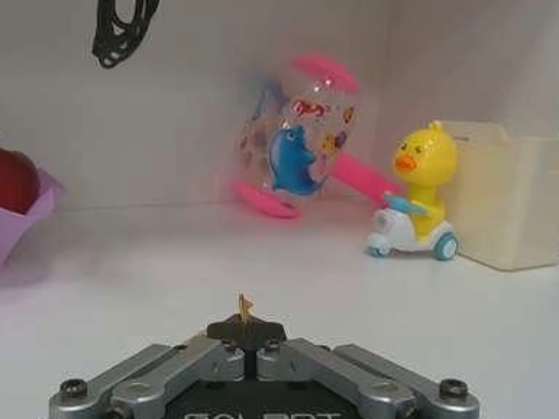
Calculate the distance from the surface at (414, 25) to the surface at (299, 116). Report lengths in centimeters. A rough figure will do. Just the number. 24
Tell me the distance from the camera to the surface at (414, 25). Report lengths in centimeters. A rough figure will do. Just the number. 71
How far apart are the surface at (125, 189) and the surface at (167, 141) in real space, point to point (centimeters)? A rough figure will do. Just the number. 7
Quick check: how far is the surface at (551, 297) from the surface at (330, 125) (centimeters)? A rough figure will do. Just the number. 25
